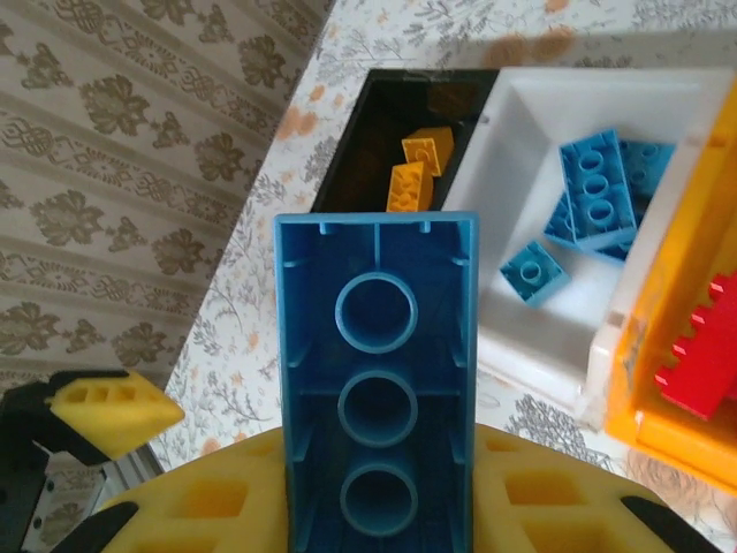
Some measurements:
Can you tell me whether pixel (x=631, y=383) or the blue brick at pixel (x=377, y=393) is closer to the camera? blue brick at pixel (x=377, y=393)
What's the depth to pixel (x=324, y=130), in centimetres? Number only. 50.6
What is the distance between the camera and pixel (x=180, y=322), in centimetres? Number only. 65.3
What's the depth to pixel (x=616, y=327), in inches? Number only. 8.0
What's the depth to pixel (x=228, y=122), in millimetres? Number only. 603
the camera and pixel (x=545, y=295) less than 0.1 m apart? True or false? false
